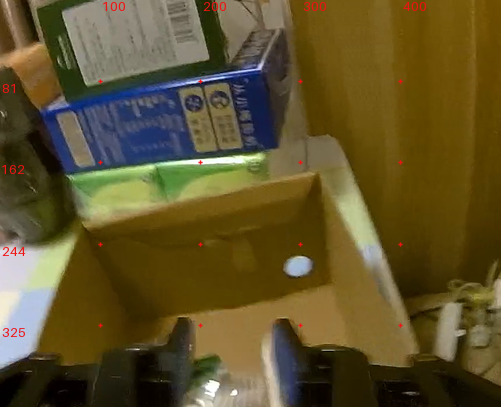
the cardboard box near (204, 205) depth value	36.1cm
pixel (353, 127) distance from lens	69.8cm
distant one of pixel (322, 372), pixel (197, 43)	pixel (197, 43)
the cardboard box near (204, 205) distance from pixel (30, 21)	139.4cm
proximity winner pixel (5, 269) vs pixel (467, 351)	pixel (5, 269)
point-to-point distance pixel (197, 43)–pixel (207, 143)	11.4cm
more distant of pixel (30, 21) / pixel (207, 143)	pixel (30, 21)
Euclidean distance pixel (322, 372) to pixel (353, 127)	64.4cm
